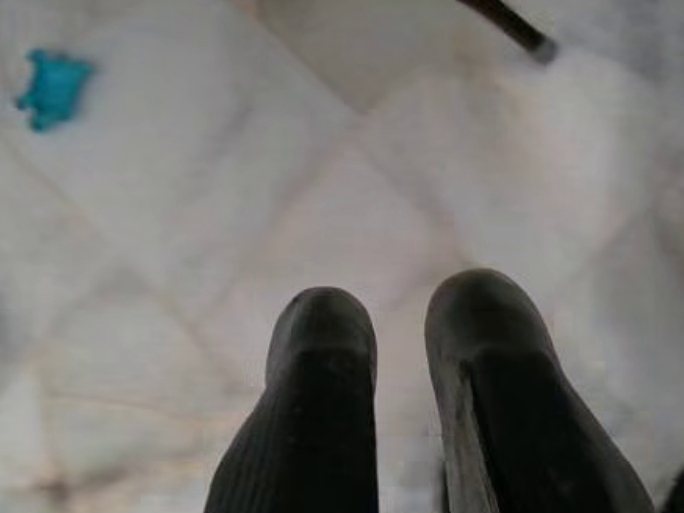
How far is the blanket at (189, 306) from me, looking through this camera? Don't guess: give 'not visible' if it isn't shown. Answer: not visible
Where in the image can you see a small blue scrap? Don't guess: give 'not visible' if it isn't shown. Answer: (54, 85)
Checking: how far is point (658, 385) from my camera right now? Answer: 24.8 inches.
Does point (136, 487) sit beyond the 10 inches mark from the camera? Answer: Yes.
